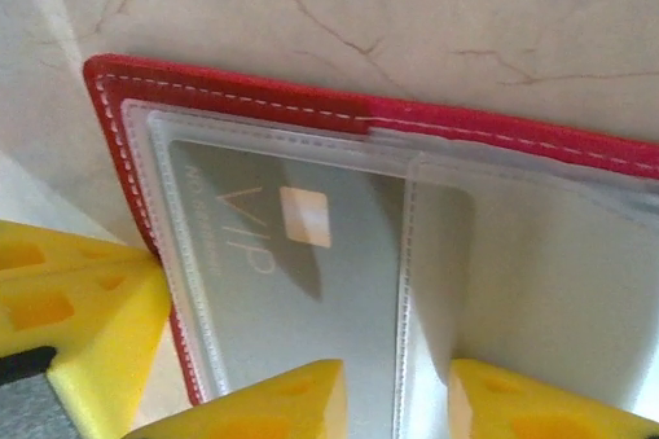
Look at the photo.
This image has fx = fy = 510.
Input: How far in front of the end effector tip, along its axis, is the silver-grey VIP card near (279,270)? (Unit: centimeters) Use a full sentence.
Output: Projected onto the approach axis, the distance from the fingertips to the silver-grey VIP card near (279,270) comes to 1.5 cm.
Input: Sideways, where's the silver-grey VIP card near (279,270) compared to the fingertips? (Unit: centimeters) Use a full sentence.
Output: In the left-right direction, the silver-grey VIP card near (279,270) is displaced from the claw by 2.3 cm to the left.
